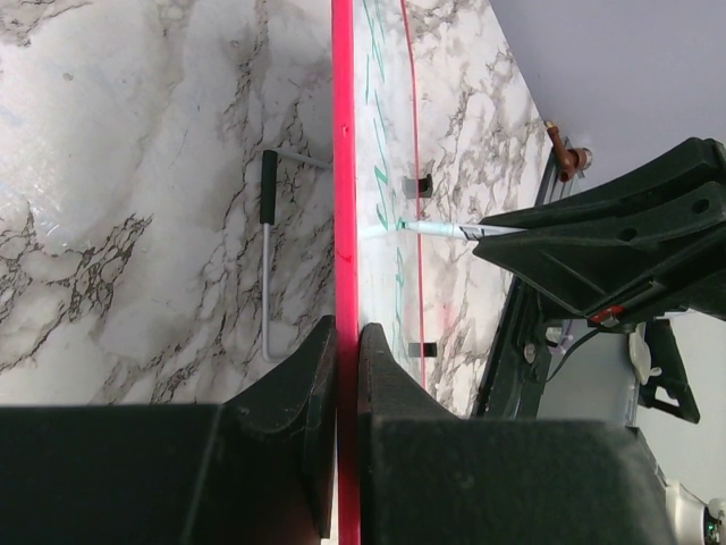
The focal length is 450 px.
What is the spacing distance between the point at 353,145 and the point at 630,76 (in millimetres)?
696

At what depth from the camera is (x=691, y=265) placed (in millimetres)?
225

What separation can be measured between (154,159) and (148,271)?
0.219ft

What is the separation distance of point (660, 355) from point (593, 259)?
99.5cm

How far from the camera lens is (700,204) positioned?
209 millimetres

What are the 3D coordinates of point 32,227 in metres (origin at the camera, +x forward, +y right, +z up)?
(0.215, -0.163, 0.025)

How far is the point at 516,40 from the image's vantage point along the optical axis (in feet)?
2.15

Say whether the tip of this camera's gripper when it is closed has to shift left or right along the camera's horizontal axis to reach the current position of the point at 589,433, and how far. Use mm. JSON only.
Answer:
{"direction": "right", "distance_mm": 24}

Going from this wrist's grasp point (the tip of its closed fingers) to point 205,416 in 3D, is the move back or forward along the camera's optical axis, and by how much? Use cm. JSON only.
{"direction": "back", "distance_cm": 11.5}

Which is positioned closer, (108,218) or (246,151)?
(108,218)

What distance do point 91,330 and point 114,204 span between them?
0.07 meters

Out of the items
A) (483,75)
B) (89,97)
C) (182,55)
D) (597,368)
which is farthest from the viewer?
(597,368)

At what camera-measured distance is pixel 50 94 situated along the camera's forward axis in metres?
0.23

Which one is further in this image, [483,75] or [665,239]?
[483,75]

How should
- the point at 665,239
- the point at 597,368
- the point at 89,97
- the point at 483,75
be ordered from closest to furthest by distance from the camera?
the point at 665,239 → the point at 89,97 → the point at 483,75 → the point at 597,368

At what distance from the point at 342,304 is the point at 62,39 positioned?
0.23 metres

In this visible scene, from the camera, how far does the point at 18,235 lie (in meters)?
0.21

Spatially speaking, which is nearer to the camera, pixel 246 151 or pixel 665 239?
pixel 665 239

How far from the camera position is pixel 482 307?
0.53 m

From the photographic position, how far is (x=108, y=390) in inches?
9.22

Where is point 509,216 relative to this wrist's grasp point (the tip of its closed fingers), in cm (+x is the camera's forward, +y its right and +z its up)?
(11.4, 9.2, 5.5)

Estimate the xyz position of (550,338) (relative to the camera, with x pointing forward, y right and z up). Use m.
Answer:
(0.646, 0.270, -0.089)

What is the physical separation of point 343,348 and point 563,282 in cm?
18.8

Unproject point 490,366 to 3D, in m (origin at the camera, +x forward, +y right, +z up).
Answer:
(0.529, 0.148, -0.105)

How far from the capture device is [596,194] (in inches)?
9.76

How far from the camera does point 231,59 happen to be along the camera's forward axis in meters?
0.30

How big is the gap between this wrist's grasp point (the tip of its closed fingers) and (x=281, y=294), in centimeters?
17.9
